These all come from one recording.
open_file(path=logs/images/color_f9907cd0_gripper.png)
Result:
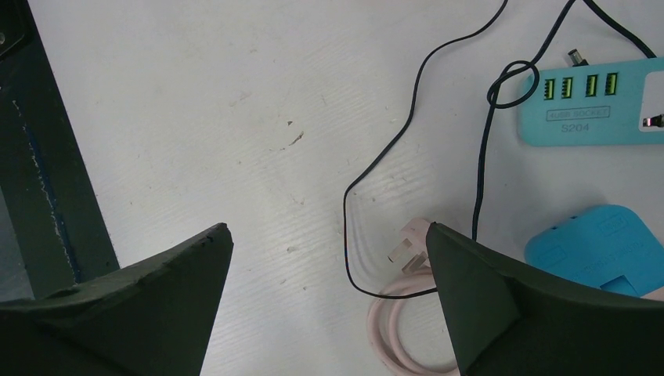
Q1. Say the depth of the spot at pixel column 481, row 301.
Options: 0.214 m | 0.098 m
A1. 0.098 m

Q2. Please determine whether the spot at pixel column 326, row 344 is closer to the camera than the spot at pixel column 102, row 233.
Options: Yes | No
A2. Yes

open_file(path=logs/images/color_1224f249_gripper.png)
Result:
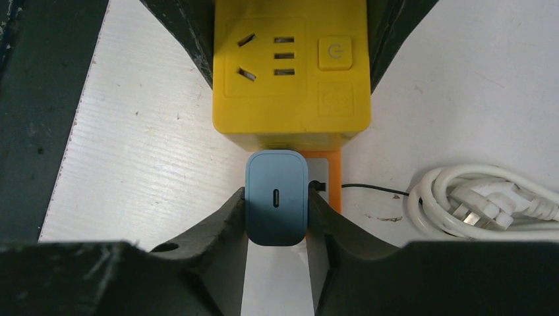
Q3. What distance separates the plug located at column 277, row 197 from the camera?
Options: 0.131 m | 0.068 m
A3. 0.131 m

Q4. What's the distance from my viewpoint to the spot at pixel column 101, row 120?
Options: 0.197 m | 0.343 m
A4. 0.197 m

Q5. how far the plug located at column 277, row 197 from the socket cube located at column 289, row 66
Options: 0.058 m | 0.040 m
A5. 0.058 m

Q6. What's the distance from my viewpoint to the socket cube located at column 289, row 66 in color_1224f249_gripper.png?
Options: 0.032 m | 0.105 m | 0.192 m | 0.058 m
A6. 0.105 m

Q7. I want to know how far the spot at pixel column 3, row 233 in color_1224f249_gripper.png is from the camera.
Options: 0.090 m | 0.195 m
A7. 0.195 m

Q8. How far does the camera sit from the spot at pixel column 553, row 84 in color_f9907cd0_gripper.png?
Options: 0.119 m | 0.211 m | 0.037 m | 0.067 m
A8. 0.211 m

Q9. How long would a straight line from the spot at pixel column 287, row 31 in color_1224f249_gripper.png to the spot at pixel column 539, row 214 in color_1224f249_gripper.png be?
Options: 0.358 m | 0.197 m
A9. 0.197 m

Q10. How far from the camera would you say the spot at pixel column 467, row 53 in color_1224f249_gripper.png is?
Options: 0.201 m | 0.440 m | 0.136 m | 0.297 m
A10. 0.201 m

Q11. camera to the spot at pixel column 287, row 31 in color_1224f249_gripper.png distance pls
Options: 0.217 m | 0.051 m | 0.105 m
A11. 0.105 m

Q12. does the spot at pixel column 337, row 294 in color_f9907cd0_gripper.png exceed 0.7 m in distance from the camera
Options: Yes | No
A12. No

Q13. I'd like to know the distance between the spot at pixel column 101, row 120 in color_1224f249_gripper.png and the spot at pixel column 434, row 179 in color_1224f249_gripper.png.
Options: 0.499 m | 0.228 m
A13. 0.228 m

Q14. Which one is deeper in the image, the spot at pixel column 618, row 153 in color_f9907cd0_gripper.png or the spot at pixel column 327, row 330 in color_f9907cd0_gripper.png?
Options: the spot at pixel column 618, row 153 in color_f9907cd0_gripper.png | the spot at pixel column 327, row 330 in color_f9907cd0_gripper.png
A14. the spot at pixel column 327, row 330 in color_f9907cd0_gripper.png

